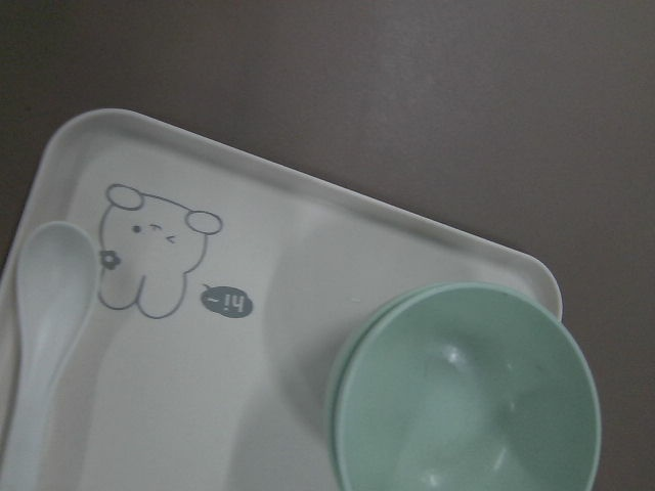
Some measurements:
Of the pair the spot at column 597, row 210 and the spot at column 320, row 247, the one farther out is the spot at column 597, row 210.
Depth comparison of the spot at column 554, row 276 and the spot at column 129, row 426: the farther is the spot at column 554, row 276.
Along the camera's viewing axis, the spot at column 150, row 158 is 25.0 centimeters out.
